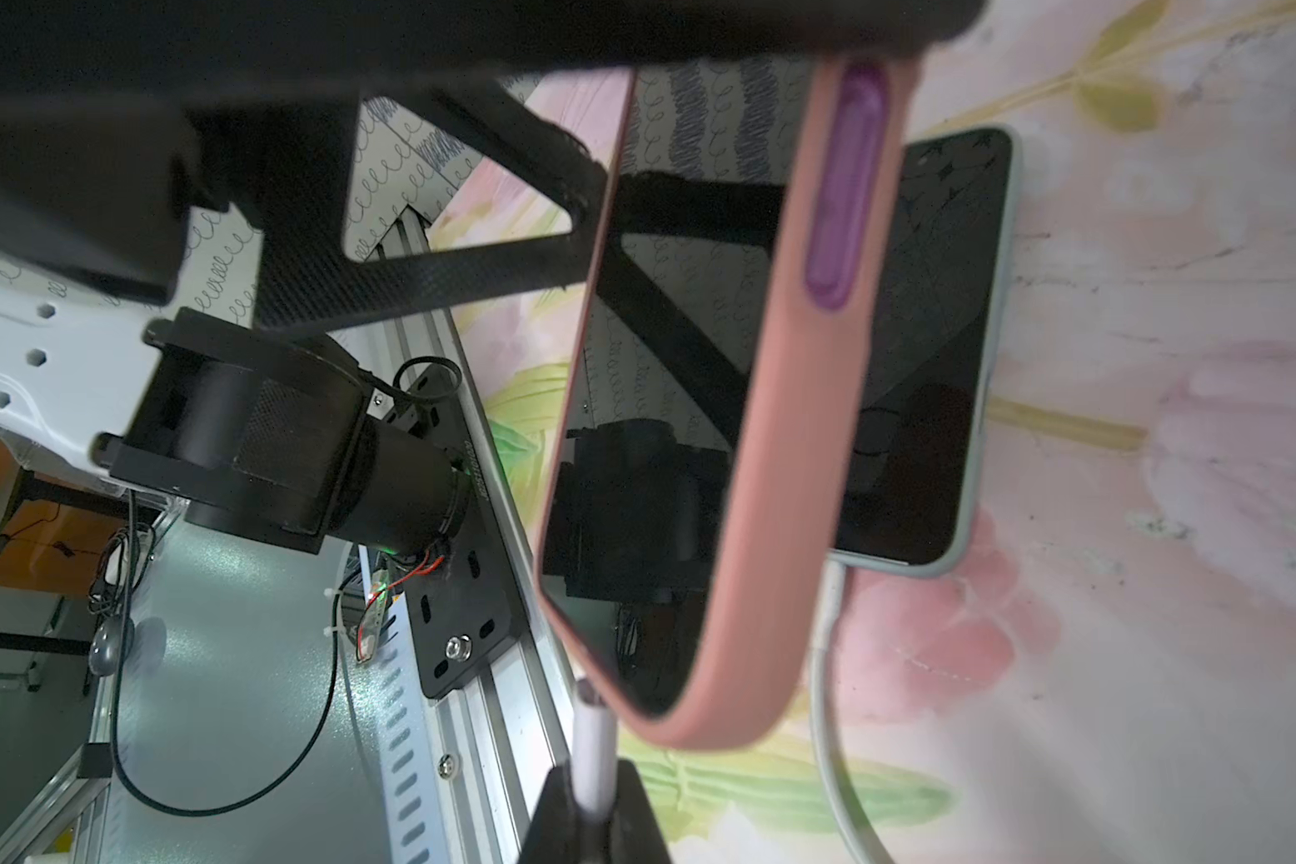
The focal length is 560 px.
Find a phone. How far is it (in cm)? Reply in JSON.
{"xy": [906, 513], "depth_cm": 17.8}
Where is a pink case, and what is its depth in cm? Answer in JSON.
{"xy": [785, 568], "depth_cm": 5.2}
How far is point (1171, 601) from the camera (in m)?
0.142
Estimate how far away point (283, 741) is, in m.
0.367
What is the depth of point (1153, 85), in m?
0.180
